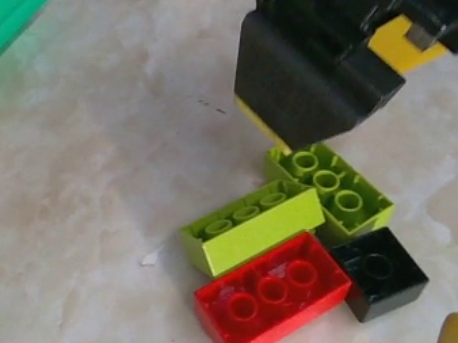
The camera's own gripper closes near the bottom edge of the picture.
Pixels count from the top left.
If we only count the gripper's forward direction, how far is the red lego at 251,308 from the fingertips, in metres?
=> approximately 0.111 metres
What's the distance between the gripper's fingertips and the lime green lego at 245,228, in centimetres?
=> approximately 15.7 centimetres
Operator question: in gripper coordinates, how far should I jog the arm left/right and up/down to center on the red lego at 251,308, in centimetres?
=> 3.6 centimetres right, 9.6 centimetres down
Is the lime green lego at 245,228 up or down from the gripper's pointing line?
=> down
